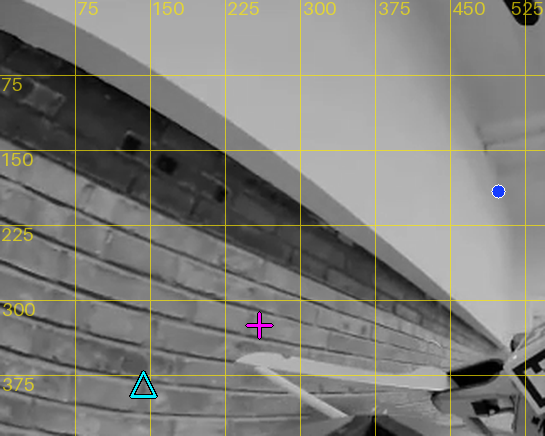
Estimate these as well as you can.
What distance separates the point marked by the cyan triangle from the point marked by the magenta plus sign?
Roughly 0.26 metres.
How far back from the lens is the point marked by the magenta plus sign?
Roughly 0.54 metres.
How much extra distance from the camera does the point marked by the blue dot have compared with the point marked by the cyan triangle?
Roughly 1.39 metres.
